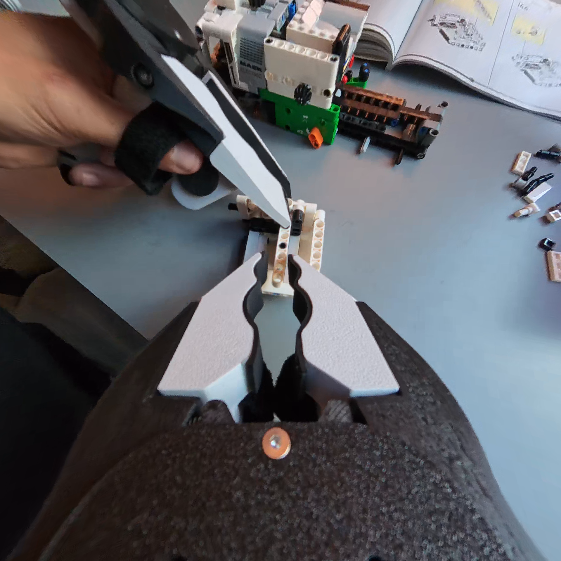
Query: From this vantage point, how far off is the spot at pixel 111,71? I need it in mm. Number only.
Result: 126
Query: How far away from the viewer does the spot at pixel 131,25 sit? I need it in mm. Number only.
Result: 94
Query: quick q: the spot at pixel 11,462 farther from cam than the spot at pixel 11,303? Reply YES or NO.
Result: NO.
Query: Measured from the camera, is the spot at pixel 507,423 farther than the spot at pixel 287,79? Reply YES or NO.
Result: NO.
